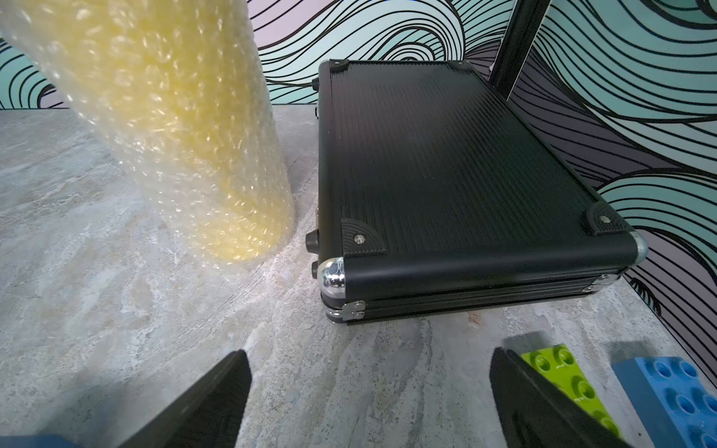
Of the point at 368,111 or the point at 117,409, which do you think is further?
the point at 368,111

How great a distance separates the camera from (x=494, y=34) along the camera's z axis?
0.393 metres

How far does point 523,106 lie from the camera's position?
0.397 metres

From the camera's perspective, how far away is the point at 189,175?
0.138 meters

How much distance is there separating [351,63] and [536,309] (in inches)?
12.88

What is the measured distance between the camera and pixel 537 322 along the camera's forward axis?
188 millimetres

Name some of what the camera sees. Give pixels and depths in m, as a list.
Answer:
- black case [446,175]: 0.190 m

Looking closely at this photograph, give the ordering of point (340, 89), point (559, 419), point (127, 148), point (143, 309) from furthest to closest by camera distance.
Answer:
point (340, 89) > point (143, 309) > point (127, 148) > point (559, 419)

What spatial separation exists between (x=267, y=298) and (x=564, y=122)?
1.311 feet

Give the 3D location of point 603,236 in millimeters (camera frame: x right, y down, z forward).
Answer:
(150, 9, 158)

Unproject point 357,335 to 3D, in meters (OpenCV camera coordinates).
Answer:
(-0.005, 0.074, 0.174)

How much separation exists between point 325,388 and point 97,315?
0.162 meters

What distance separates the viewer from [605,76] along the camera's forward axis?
0.272m

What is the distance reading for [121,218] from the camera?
0.733ft

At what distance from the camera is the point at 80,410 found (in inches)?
5.43

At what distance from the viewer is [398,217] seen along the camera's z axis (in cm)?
16.2

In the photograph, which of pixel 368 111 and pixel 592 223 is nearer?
pixel 592 223

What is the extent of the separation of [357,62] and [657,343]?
0.386 meters
